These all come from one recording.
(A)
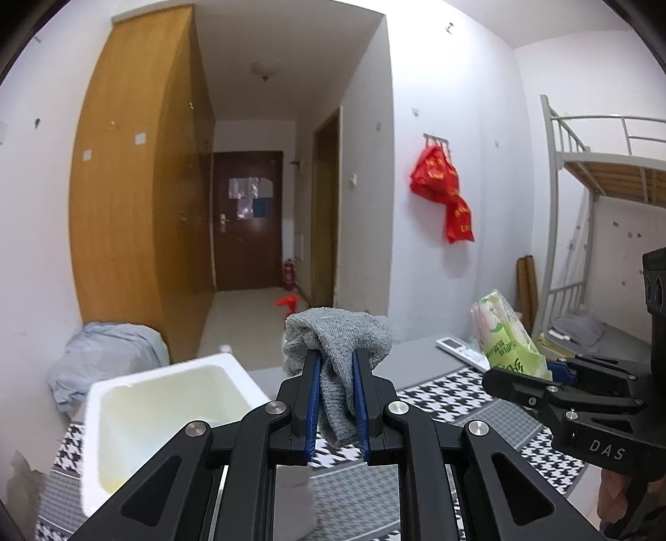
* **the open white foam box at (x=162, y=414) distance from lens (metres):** 0.21
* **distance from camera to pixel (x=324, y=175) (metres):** 2.74
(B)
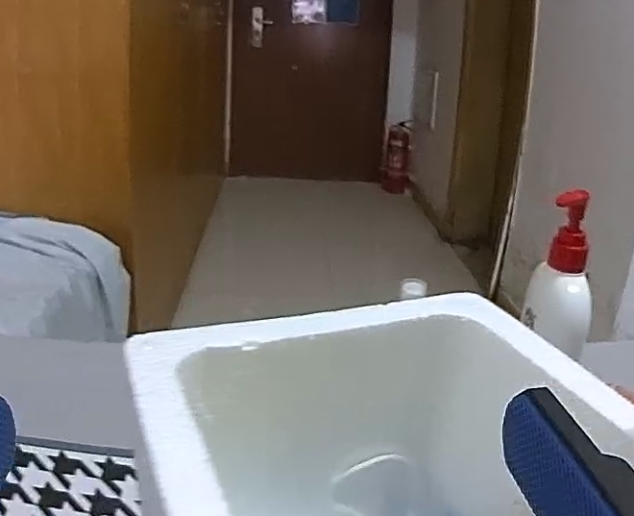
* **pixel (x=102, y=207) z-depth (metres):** 1.38
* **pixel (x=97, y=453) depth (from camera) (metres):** 0.39
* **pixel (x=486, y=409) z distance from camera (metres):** 0.27
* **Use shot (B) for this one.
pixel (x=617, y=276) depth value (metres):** 1.46
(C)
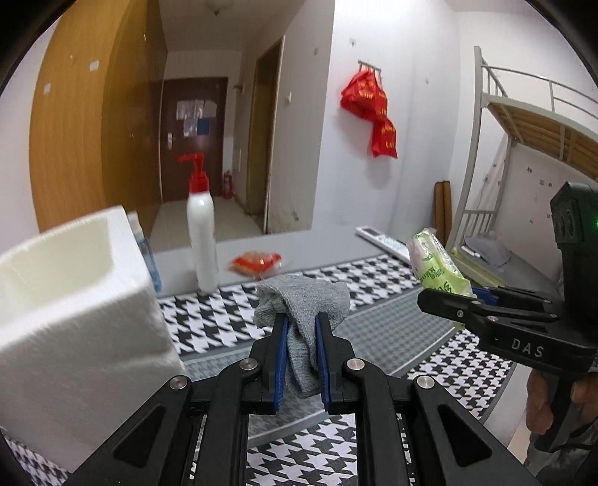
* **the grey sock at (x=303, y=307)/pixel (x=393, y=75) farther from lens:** pixel (x=393, y=75)
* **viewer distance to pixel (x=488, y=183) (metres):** 1.56
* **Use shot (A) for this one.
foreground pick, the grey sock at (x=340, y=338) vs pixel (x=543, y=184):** grey sock at (x=340, y=338)
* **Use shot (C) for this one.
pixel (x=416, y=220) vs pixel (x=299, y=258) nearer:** pixel (x=299, y=258)
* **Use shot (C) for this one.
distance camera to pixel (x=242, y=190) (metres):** 2.96
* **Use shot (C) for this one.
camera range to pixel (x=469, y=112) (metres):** 1.49
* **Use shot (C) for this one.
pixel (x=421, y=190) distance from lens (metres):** 1.83
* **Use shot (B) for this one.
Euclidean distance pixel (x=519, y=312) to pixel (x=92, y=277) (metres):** 1.51
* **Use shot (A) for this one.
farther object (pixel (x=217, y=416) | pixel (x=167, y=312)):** pixel (x=167, y=312)
